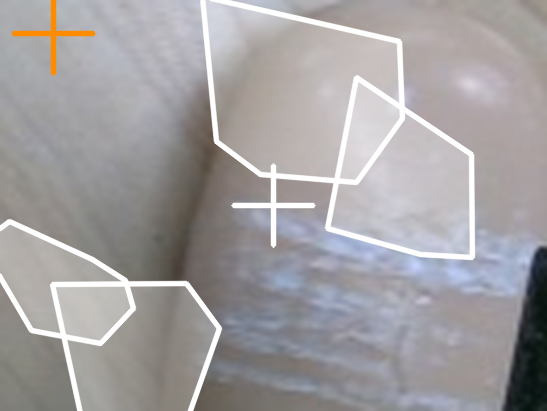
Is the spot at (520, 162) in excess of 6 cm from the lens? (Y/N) Y
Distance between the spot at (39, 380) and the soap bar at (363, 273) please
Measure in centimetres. 5.7
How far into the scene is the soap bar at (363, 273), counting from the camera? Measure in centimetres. 13.8
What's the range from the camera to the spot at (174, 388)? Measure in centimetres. 14.0
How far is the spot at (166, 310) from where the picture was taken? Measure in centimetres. 15.5
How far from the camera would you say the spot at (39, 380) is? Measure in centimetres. 14.9
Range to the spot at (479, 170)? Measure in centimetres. 14.4
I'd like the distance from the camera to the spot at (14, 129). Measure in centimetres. 14.5
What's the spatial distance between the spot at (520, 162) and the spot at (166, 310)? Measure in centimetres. 6.0
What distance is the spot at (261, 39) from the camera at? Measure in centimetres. 15.7
